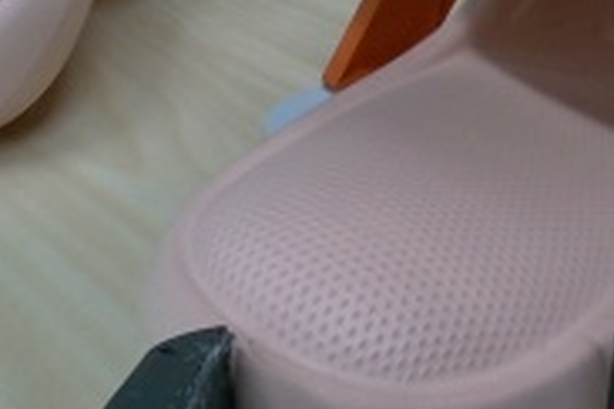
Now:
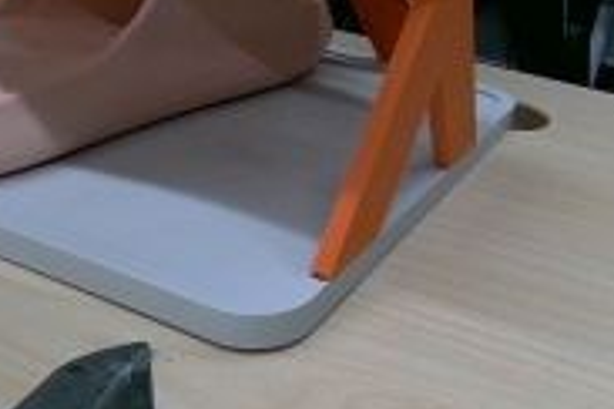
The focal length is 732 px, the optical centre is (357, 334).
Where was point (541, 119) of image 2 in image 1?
out of view
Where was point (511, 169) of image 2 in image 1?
out of view
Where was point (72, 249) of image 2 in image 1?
out of view
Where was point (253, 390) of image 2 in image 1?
out of view
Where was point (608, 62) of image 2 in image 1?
out of view
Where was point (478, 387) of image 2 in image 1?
out of view
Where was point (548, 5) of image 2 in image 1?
out of view
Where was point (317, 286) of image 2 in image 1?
out of view
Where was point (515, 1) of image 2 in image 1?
out of view
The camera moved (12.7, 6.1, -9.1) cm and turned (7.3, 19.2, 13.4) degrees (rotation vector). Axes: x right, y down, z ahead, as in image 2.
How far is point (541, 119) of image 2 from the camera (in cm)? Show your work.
In image 1: out of view, so can't triangulate
Depth ~ 40.3 cm
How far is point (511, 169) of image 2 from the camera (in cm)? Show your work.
In image 1: out of view, so can't triangulate
Depth ~ 34.3 cm
